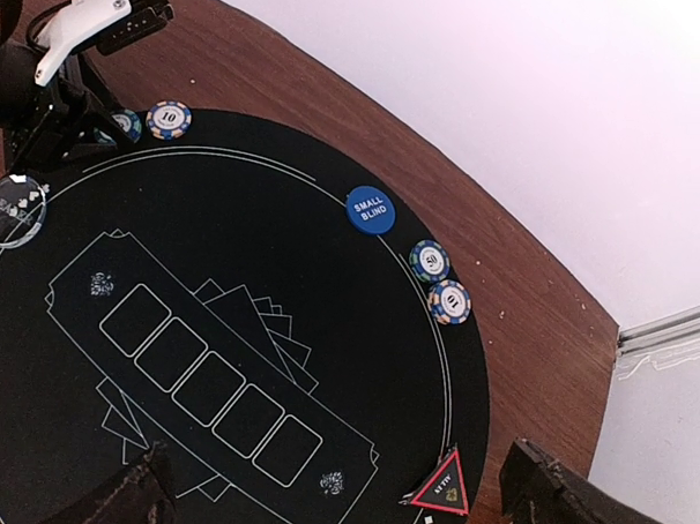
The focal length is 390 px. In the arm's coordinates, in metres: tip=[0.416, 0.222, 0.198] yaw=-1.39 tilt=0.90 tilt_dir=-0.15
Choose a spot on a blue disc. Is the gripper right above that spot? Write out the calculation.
Blue disc: pixel (370, 209)
Going straight down, the gripper lands at: (245, 444)
Offset right in the image ≈ 0.098 m
Offset up in the image ≈ 0.200 m
Image right, in the arm's axes = (cos(yaw), sin(yaw)) = (cos(-1.39), sin(-1.39)) = (0.180, -0.984)
Image up, in the arm's axes = (-sin(yaw), cos(yaw)) = (0.984, 0.180)
Move = offset right × image right + offset up × image up = 0.098 × (0.180, -0.984) + 0.200 × (0.984, 0.180) = (0.214, -0.060) m
Target = tip + move = (0.416, 0.222) + (0.214, -0.060) = (0.630, 0.162) m
Distance to move = √(0.214² + (-0.060)²) = 0.222 m
Lined up (within 0.02 m)? 0.222 ≥ 0.02, so no
